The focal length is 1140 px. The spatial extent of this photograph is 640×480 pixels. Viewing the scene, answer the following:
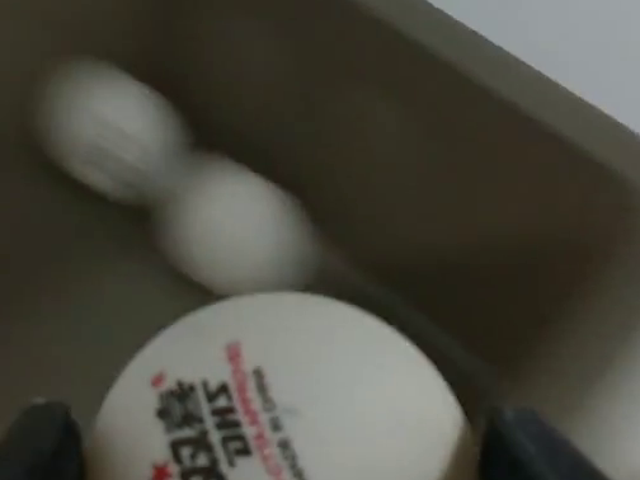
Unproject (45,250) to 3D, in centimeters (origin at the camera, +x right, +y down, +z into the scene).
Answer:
(-9.4, 0.4, 38.6)

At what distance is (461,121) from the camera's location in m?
0.323

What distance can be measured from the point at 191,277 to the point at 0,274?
64 mm

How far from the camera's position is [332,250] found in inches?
15.39

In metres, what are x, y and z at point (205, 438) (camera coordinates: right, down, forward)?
(-0.010, 0.018, 0.104)

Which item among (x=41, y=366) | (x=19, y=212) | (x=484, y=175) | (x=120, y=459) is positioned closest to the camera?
(x=120, y=459)

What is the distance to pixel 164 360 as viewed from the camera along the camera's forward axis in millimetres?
111

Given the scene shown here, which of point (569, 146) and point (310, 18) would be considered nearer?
point (569, 146)

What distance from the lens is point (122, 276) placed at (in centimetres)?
38.1

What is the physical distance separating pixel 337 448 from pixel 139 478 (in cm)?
1.8

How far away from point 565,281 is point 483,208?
32mm

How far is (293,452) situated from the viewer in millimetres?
104

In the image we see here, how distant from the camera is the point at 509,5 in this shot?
1.537 ft

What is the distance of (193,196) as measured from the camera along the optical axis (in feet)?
1.165

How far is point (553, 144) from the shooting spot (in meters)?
0.305

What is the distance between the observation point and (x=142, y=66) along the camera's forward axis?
16.27 inches

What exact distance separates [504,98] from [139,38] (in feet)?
0.500

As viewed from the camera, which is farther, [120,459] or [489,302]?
[489,302]

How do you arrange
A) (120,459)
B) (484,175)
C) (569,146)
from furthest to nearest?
1. (484,175)
2. (569,146)
3. (120,459)

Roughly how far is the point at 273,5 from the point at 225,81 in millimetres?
44

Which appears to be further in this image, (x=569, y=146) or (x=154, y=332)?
(x=154, y=332)

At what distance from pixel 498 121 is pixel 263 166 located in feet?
0.355

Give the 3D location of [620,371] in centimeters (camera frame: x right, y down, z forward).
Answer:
(6.8, 3.0, 26.7)
